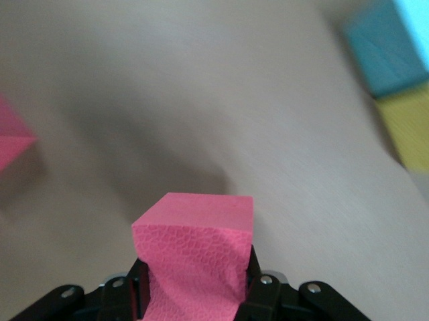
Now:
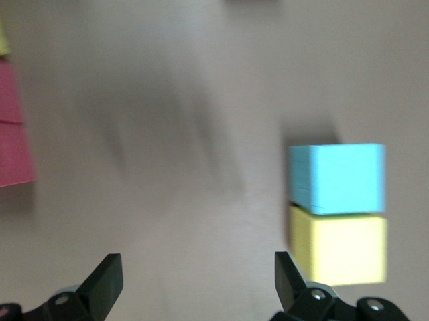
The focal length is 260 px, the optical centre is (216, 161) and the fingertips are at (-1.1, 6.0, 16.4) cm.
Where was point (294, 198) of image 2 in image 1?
[374, 88]
